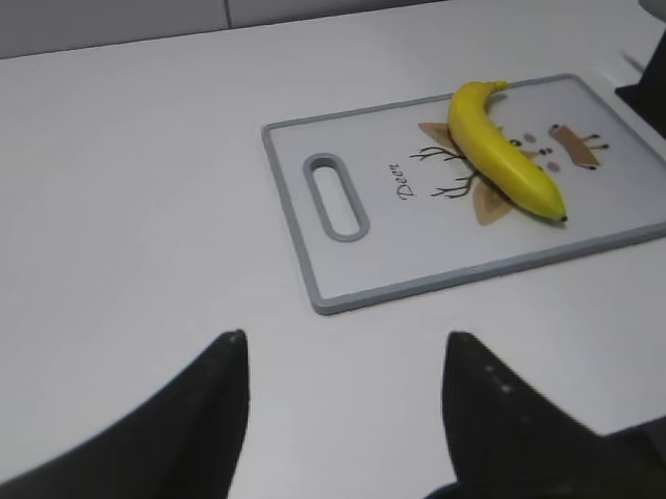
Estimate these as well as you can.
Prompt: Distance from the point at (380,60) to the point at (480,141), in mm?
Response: In the real scene, the point at (480,141) and the point at (380,60) are separated by 205mm, point to point.

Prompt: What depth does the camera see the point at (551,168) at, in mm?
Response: The z-distance from the camera to the point at (551,168) is 485mm.

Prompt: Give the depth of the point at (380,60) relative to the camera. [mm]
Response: From where the picture was taken, the point at (380,60) is about 605mm away.

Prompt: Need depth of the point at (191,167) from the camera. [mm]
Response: The distance from the camera to the point at (191,167) is 481mm.

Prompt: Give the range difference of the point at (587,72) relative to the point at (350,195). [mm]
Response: With the point at (350,195) set to zero depth, the point at (587,72) sits at 140mm.

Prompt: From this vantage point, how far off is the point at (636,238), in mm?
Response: Along the camera's viewing axis, the point at (636,238) is 434mm out.

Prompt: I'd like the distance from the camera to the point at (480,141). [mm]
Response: The depth of the point at (480,141) is 458mm.

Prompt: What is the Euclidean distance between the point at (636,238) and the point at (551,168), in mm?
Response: Between the point at (636,238) and the point at (551,168), the distance is 96mm.

